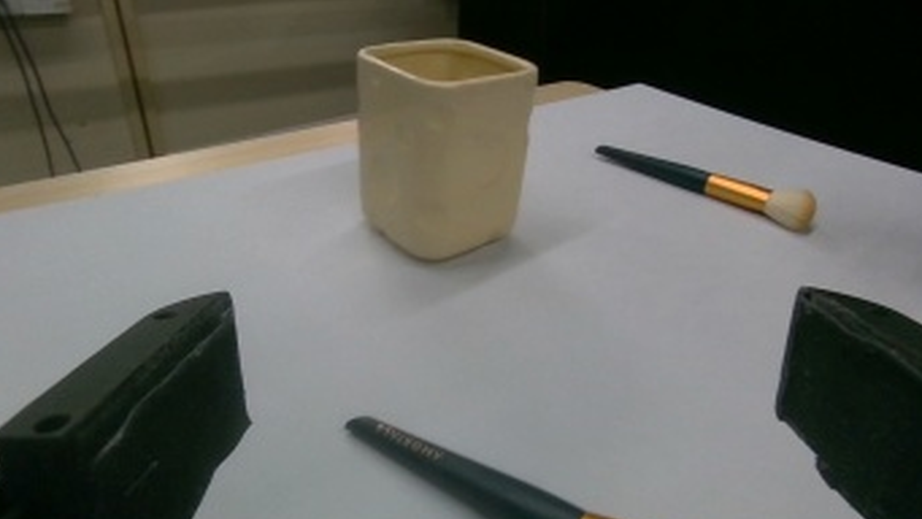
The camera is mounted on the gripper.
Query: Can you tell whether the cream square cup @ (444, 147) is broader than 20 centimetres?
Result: no
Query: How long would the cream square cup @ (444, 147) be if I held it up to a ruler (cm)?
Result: 13.6 centimetres
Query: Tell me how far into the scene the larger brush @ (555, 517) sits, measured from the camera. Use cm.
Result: 19.7 centimetres
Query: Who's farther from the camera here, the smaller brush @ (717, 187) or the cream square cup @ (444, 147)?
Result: the smaller brush
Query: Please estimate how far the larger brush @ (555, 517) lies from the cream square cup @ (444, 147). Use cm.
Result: 18.6 centimetres
